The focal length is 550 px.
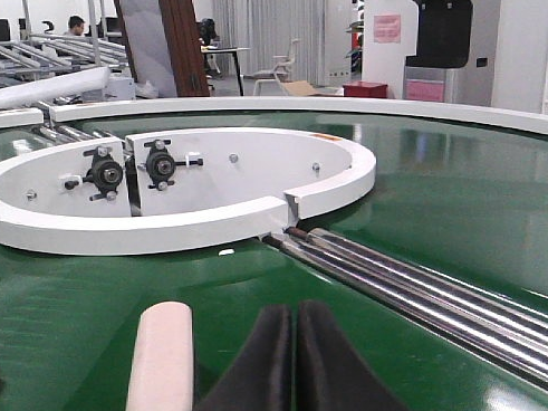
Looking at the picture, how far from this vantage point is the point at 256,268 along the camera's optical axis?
0.60 m

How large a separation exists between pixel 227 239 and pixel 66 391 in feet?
0.91

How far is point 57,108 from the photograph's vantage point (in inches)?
60.23

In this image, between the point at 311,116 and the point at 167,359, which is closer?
the point at 167,359

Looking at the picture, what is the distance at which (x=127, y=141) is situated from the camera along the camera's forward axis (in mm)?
1102

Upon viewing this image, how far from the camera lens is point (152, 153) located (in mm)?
1125

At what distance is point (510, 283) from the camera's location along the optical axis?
55.4 cm

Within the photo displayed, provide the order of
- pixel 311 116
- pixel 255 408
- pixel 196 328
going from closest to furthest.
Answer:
1. pixel 255 408
2. pixel 196 328
3. pixel 311 116

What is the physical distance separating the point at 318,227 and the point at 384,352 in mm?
298

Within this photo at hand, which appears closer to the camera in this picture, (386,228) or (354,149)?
(386,228)

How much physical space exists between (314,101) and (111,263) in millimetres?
1183

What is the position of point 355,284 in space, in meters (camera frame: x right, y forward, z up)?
(0.083, 0.561, -0.080)

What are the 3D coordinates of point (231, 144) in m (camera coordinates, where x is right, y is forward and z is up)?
(-0.089, 1.167, 0.129)

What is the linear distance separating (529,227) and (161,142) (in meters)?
0.72

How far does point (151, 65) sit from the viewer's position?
221.4 cm

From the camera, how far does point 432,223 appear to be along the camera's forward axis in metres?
0.72

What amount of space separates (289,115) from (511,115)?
0.60m

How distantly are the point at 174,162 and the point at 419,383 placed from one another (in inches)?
32.71

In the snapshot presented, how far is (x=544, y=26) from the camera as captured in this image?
3.17 m

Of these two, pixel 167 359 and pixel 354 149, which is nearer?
pixel 167 359

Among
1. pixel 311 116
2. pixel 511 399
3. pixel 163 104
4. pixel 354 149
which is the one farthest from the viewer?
pixel 163 104

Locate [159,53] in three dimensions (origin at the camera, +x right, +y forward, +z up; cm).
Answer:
(-43.6, 212.1, 58.1)

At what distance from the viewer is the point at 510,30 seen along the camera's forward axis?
331.8 centimetres
